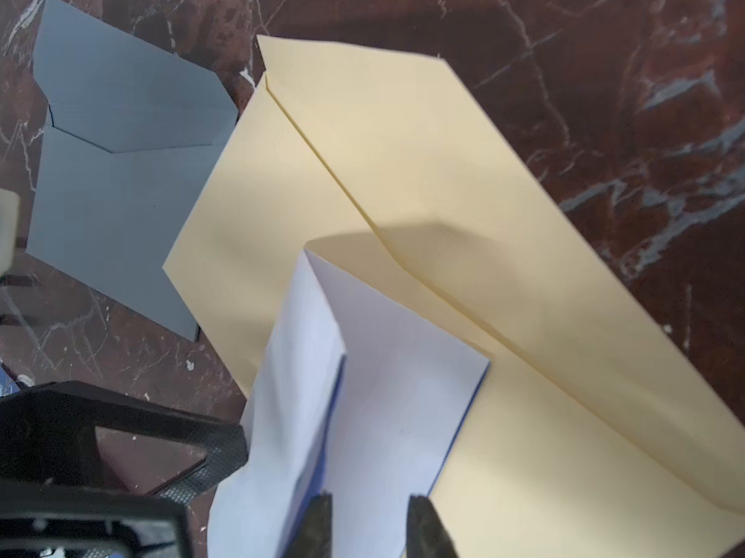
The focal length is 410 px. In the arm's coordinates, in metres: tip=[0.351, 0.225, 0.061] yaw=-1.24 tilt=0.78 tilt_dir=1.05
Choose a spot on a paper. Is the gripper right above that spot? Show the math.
Paper: pixel (364, 388)
Spot straight below the gripper: (451, 454)
Gap right in the image ≈ -0.032 m
Gap up in the image ≈ 0.017 m
Image right, in the arm's axes = (cos(yaw), sin(yaw)) = (cos(-1.24), sin(-1.24)) = (0.325, -0.946)
Image up, in the arm's axes = (-sin(yaw), cos(yaw)) = (0.946, 0.325)
Move = gap right × image right + gap up × image up = -0.032 × (0.325, -0.946) + 0.017 × (0.946, 0.325) = (0.006, 0.036) m
Target = tip + move = (0.351, 0.225) + (0.006, 0.036) = (0.357, 0.261) m
Length of the move = √(0.006² + 0.036²) = 0.036 m
Lined up (within 0.02 m)? 0.036 ≥ 0.02, so no
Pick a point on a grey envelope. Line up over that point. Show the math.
Grey envelope: pixel (143, 112)
Spot straight below the gripper: (451, 454)
Gap right in the image ≈ -0.182 m
Gap up in the image ≈ 0.152 m
Image right, in the arm's axes = (cos(yaw), sin(yaw)) = (cos(-1.24), sin(-1.24)) = (0.325, -0.946)
Image up, in the arm's axes = (-sin(yaw), cos(yaw)) = (0.946, 0.325)
Move = gap right × image right + gap up × image up = -0.182 × (0.325, -0.946) + 0.152 × (0.946, 0.325) = (0.085, 0.222) m
Target = tip + move = (0.351, 0.225) + (0.085, 0.222) = (0.436, 0.447) m
Length of the move = √(0.085² + 0.222²) = 0.238 m
Already lined up (within 0.02 m)? 0.238 ≥ 0.02, so no
